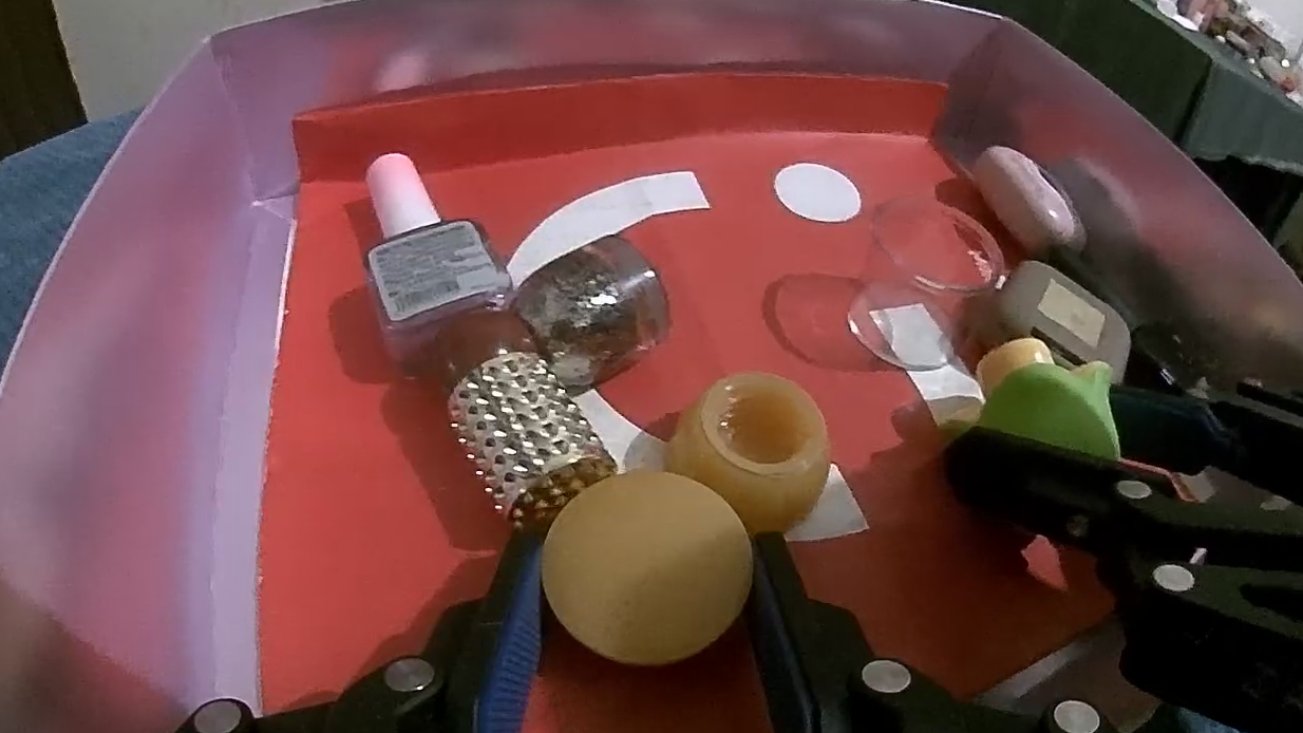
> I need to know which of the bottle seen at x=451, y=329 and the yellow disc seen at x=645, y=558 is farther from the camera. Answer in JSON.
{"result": "bottle"}
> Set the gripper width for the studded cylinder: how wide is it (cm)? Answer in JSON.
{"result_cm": 2.4}
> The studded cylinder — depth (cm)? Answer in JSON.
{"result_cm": 12.6}
